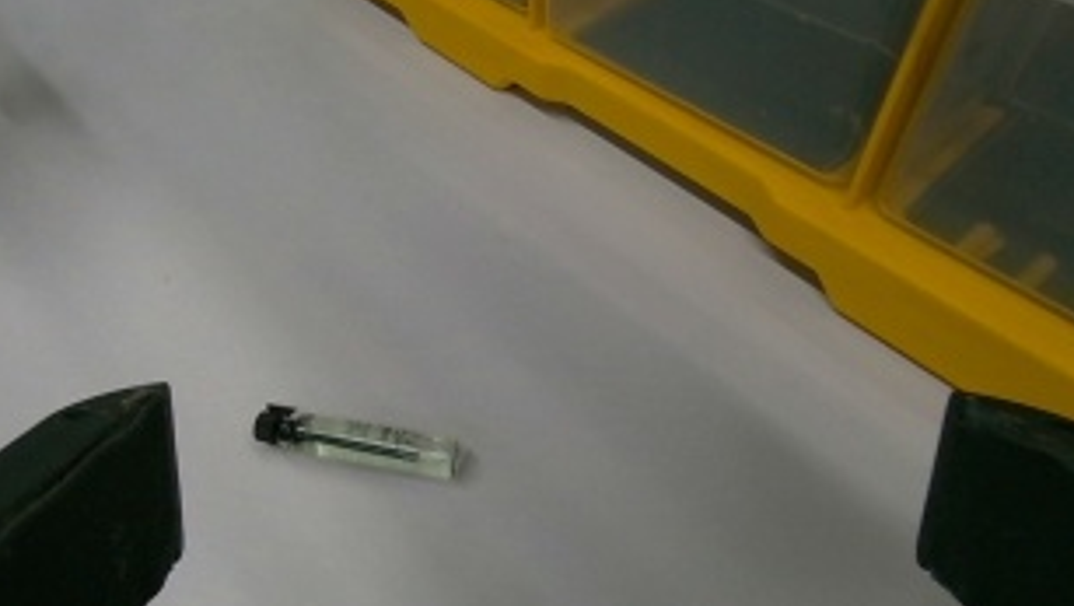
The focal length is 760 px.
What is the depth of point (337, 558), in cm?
17.8
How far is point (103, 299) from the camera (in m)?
0.23
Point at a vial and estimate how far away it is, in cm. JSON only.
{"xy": [358, 443], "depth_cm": 18.9}
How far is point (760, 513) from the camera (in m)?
0.18
